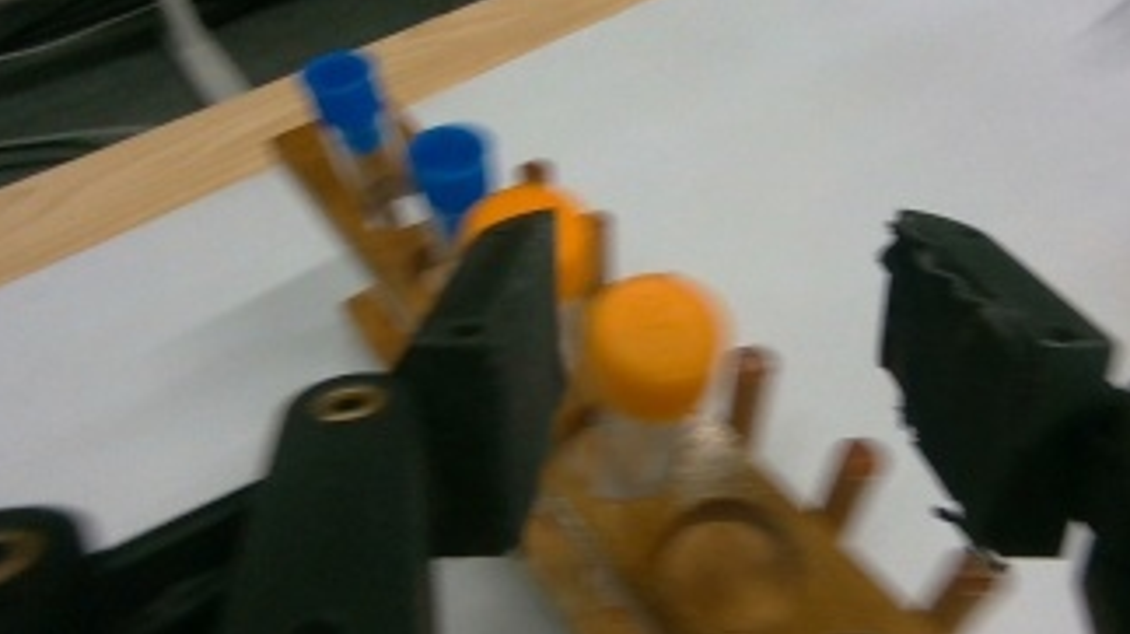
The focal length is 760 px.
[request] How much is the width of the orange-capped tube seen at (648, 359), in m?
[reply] around 0.016 meters
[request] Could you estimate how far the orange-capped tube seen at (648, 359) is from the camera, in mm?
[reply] around 111 millimeters
